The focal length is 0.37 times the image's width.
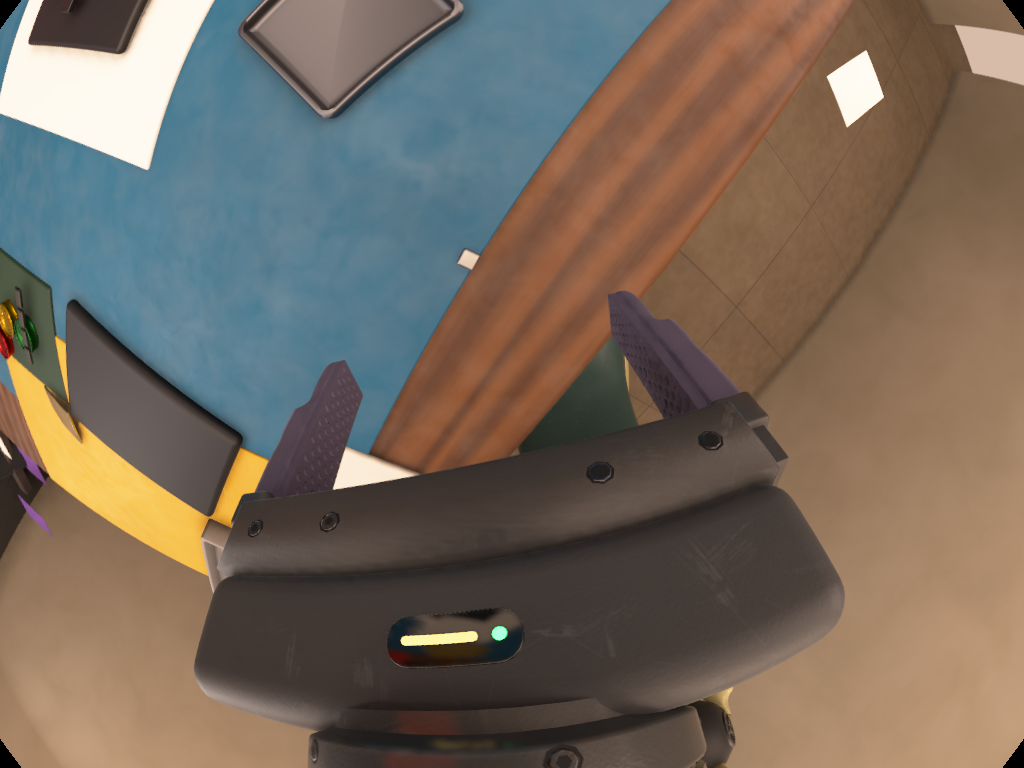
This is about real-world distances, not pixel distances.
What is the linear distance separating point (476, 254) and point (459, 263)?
0.01 meters

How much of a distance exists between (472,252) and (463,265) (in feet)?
0.04

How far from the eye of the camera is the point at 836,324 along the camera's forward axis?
1.13 metres

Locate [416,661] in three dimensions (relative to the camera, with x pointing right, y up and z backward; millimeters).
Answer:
(-12, -36, -38)

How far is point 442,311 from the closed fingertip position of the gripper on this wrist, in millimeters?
172

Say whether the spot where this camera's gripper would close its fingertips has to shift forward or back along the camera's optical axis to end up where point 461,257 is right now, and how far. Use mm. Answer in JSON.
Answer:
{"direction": "forward", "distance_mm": 131}

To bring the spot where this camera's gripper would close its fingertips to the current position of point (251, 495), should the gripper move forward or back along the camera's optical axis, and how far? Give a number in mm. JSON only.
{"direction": "back", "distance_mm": 66}

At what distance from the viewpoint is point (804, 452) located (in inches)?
43.49

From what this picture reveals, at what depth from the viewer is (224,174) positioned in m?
0.21

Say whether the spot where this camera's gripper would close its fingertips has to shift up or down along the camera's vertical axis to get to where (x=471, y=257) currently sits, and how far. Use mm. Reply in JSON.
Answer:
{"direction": "up", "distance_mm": 84}

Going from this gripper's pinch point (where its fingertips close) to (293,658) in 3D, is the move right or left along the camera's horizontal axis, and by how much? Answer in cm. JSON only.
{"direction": "left", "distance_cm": 1.9}

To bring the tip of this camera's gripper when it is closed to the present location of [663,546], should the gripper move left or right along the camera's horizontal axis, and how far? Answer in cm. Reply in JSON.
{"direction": "right", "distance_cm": 3.5}

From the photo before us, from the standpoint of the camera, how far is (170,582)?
104.8cm

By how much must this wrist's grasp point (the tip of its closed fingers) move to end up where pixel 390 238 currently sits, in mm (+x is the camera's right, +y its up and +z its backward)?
(-81, 99, -118)

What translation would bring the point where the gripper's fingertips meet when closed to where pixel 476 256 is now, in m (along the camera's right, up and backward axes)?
(-0.014, 0.085, -0.132)

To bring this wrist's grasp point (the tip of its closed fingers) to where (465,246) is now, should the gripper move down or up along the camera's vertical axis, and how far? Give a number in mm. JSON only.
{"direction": "up", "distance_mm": 93}

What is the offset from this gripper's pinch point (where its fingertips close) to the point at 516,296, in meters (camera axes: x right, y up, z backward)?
(0.018, 0.059, -0.163)

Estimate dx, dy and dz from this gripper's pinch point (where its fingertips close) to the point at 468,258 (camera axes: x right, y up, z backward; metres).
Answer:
(-0.020, 0.083, -0.132)

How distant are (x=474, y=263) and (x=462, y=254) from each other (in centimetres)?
1.2

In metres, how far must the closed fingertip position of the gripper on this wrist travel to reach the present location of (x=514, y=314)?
0.18
